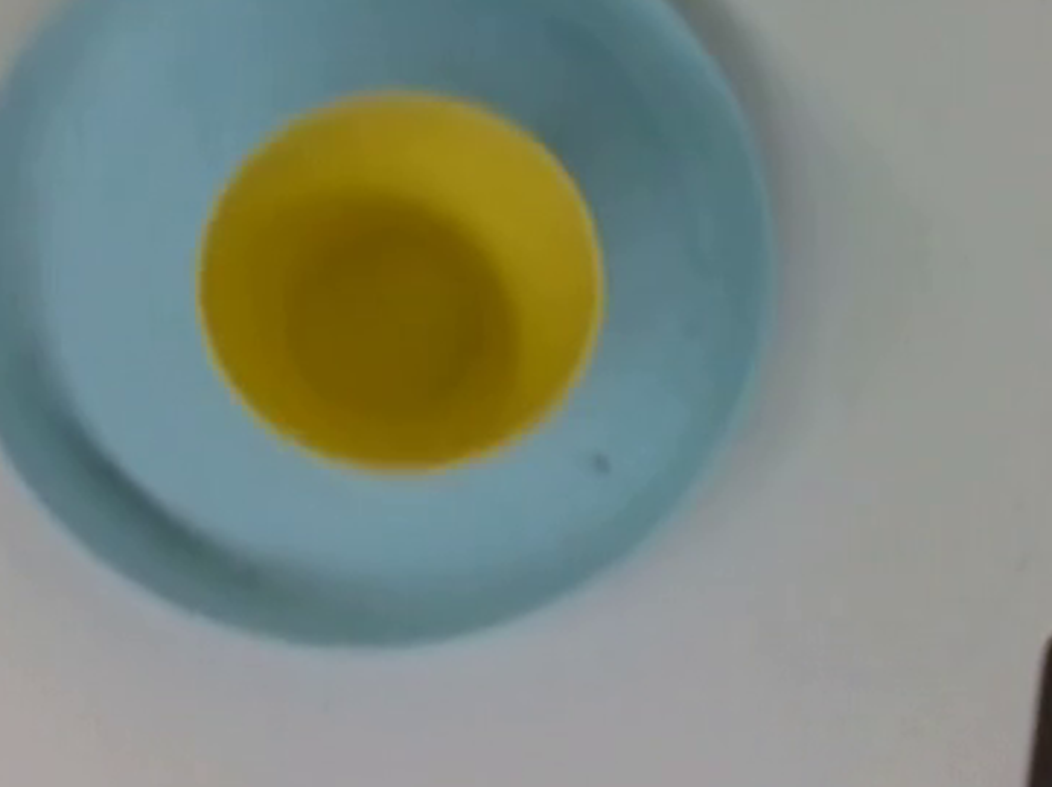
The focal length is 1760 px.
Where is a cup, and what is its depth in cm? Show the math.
Location: (394, 278)
Edges: (199, 282), (601, 282)
Size in the image = 601 − 199 = 402 px
Physical size ≈ 9.2 cm
Depth = focal length × physical size / size in the image = 1760 × 9.2 / 402 = 40.3 cm
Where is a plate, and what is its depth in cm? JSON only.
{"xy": [83, 217], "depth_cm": 40.3}
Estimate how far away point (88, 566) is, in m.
0.40
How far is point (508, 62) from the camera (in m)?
0.41
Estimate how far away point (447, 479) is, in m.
0.40
